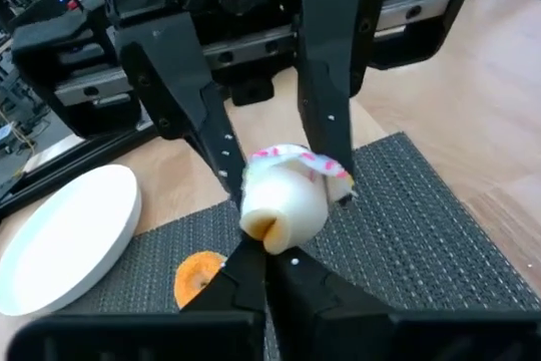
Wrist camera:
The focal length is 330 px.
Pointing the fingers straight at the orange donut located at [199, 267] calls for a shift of 3.3 cm left and 8.7 cm down.
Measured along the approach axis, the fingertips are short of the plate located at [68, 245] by 22.5 cm.
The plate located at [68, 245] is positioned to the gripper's left.
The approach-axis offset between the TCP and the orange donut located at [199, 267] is 11.2 cm.
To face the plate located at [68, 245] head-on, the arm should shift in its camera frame down.
